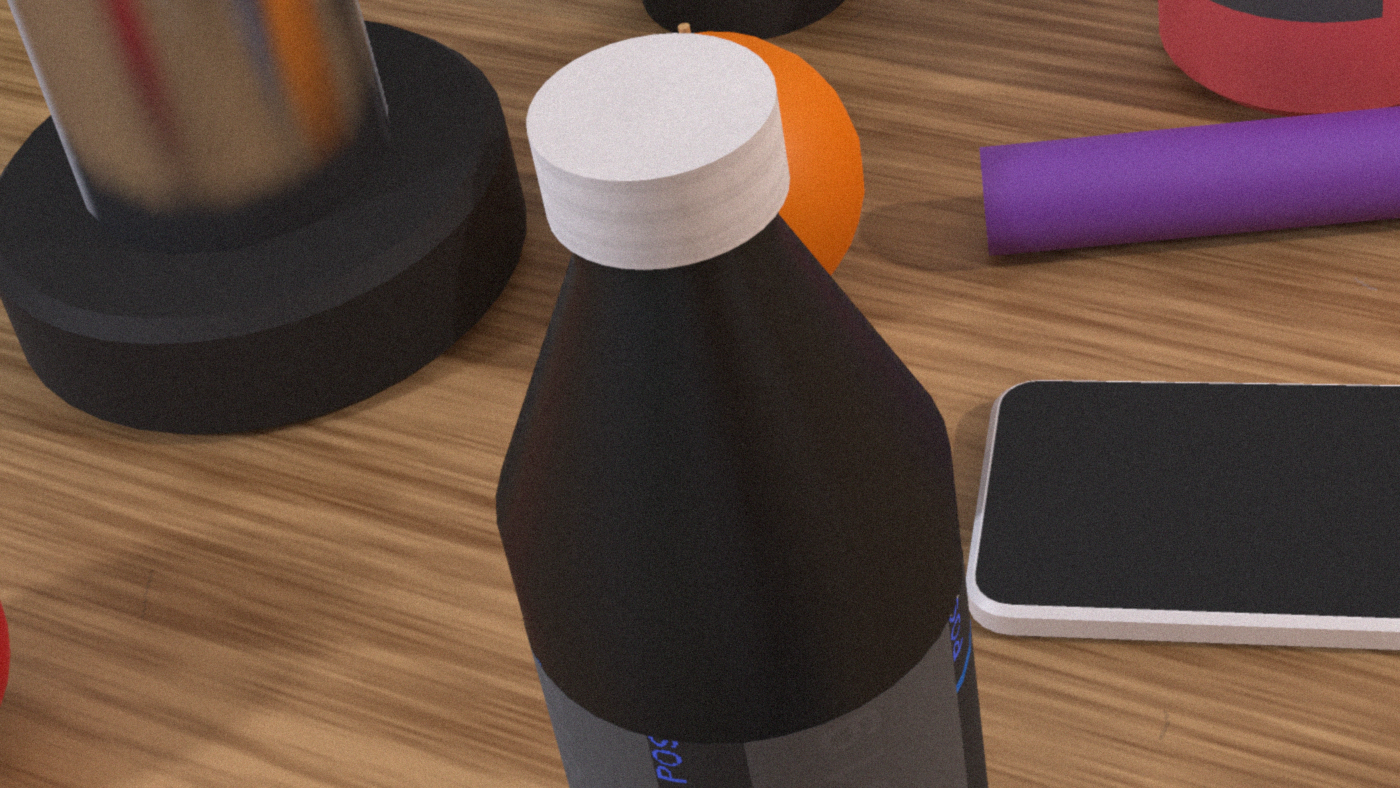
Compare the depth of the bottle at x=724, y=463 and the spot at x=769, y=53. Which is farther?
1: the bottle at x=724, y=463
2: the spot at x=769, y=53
2
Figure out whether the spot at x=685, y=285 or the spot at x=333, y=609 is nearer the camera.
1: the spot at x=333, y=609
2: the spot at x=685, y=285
2
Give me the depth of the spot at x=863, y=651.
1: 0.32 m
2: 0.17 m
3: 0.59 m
1
